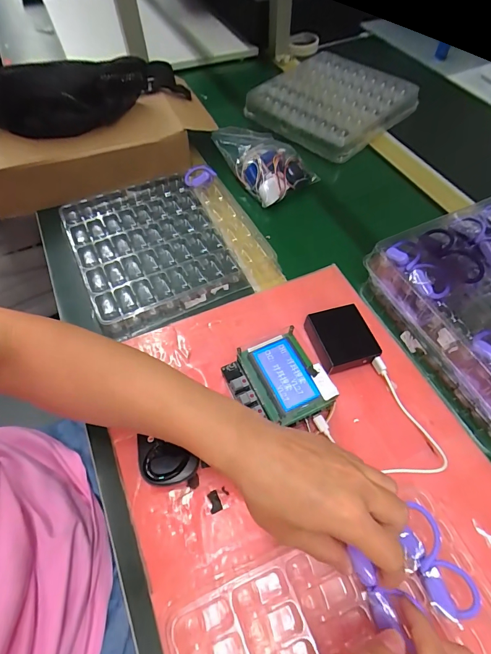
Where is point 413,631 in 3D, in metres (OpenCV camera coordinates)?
(0.115, 0.209, 0.247)

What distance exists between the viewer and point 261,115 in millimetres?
711

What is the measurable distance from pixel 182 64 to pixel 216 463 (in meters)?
0.907

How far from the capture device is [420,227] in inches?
17.70

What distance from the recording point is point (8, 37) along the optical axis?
113.9 cm

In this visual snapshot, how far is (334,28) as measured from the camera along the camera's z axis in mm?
827

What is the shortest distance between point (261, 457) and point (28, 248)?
1.010 metres

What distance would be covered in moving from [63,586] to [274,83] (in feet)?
2.809

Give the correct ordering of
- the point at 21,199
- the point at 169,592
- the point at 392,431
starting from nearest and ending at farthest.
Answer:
the point at 169,592 → the point at 392,431 → the point at 21,199

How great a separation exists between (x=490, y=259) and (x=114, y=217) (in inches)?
20.17

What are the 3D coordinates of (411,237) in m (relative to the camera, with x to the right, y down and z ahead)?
(0.201, -0.108, 0.438)

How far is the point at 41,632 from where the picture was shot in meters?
0.340

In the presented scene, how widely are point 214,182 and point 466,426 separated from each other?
49.7 centimetres

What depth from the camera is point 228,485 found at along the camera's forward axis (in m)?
0.357

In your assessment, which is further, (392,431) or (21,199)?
(21,199)

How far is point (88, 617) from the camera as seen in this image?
1.300 ft

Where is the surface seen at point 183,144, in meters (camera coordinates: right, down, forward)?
(-0.102, -0.300, 0.592)

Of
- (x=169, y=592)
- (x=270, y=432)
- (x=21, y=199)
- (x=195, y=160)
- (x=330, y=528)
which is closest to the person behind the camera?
(x=330, y=528)

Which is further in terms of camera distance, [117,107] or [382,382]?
[117,107]

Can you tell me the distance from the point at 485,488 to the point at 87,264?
1.762ft

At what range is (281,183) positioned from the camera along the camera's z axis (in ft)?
1.933

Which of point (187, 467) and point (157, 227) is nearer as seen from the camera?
point (187, 467)

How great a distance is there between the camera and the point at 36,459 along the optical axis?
0.470 m
